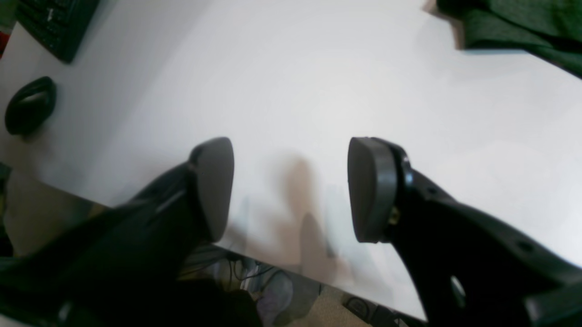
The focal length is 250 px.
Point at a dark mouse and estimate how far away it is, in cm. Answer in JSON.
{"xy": [29, 104], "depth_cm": 31.8}
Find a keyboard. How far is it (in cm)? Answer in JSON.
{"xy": [55, 22], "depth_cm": 33.0}
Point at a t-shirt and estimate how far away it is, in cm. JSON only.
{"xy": [523, 28], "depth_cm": 13.8}
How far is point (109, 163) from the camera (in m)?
0.276
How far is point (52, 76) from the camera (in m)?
0.366
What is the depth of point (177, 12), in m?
0.284
